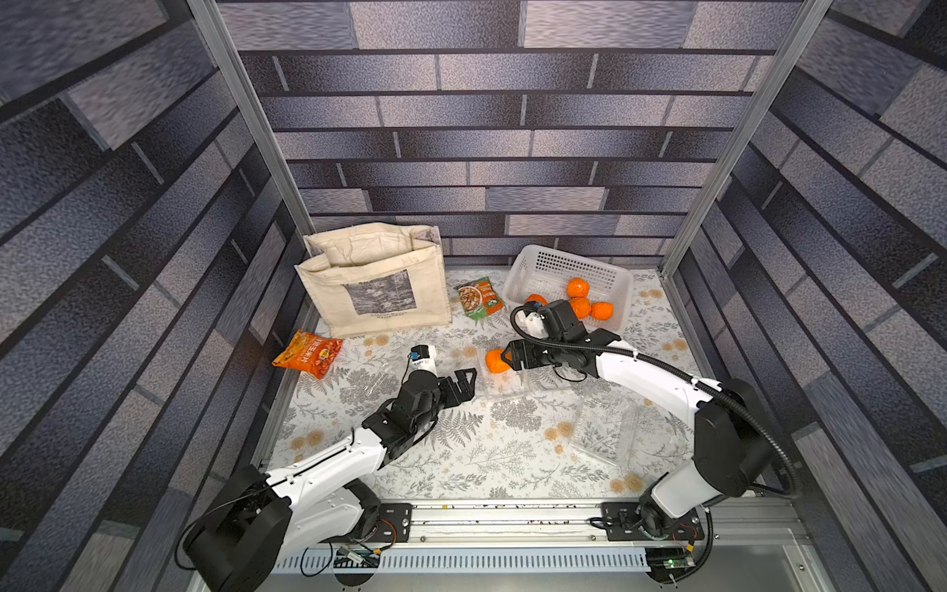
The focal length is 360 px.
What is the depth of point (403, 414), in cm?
64.8
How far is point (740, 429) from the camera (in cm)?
48.8
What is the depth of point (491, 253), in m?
1.237
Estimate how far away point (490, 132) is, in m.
0.927
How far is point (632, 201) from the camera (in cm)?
109.1
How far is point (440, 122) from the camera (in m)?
0.903
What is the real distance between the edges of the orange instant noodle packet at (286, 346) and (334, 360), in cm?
13.7
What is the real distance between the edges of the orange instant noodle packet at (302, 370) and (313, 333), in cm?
10.6
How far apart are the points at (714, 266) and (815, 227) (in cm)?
32.4
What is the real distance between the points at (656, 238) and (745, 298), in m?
0.361
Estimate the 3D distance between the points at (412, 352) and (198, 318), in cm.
42.3
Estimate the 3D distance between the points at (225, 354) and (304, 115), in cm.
59.8
